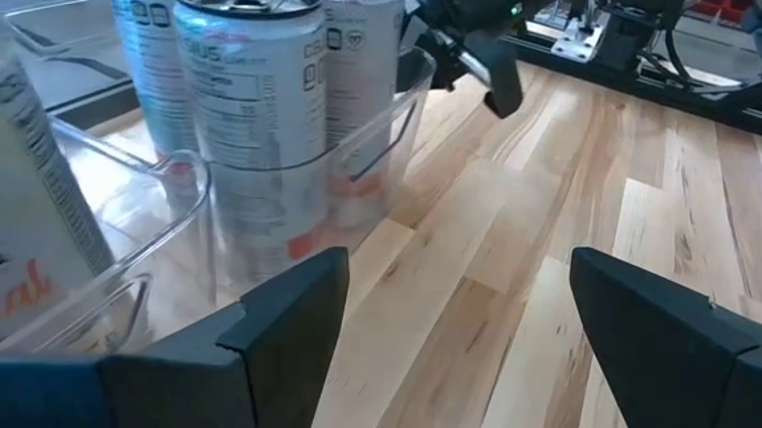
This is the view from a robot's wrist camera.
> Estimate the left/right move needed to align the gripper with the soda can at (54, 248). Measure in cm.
13.4 left
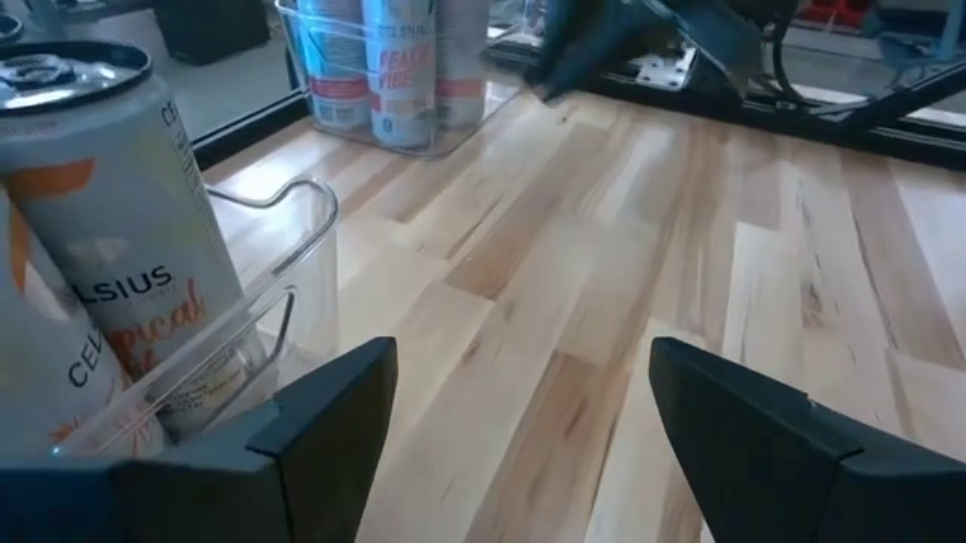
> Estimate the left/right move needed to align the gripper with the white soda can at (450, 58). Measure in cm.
4.3 left
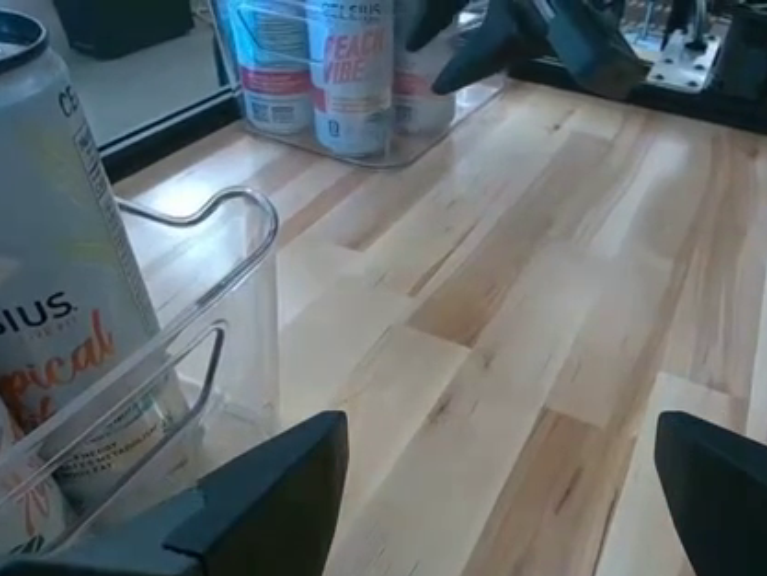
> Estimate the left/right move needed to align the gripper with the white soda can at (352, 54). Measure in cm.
8.0 left
